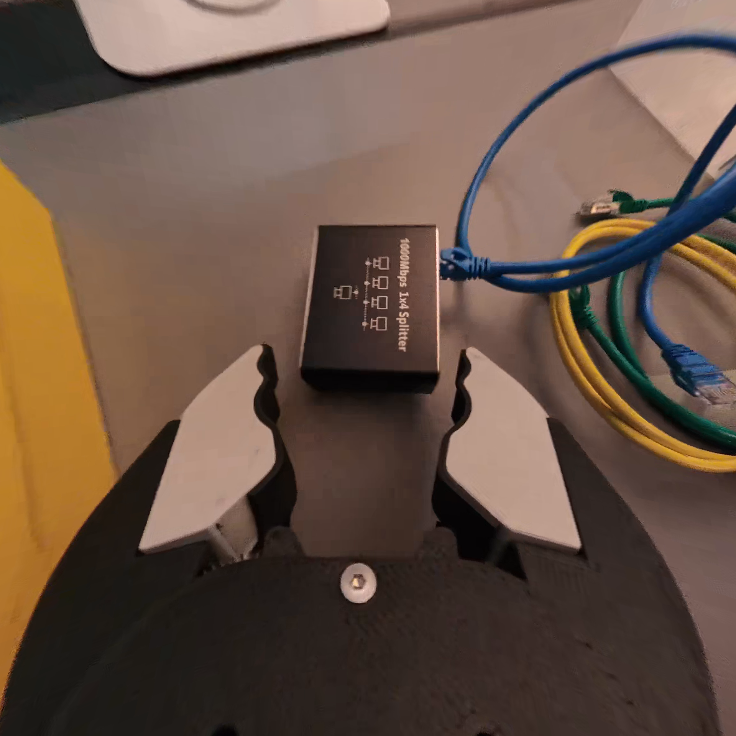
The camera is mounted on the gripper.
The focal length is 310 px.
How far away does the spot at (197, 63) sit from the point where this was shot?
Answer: 21.9 centimetres
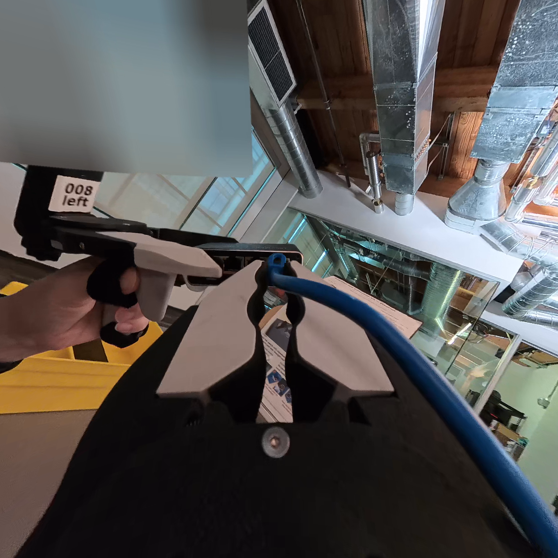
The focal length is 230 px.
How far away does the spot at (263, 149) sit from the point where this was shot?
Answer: 351.3 centimetres
